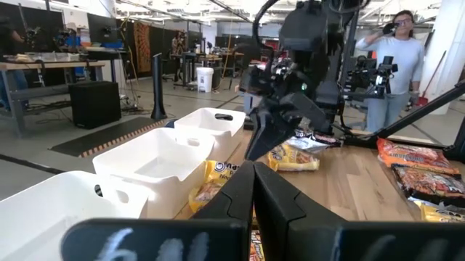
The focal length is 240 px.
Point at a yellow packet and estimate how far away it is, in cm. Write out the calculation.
Position in the image: (288, 159)
Opposite edges: (268, 157), (314, 157)
Apparent span = 314 - 268 = 46 px
Physical span ≈ 10.5 cm
Depth = focal length × physical span / apparent span = 240 × 10.5 / 46 = 54.8 cm
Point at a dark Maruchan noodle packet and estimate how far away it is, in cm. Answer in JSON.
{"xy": [431, 187], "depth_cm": 43.2}
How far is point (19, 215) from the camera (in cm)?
26.8
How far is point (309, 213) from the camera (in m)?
0.061
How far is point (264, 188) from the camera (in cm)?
8.2
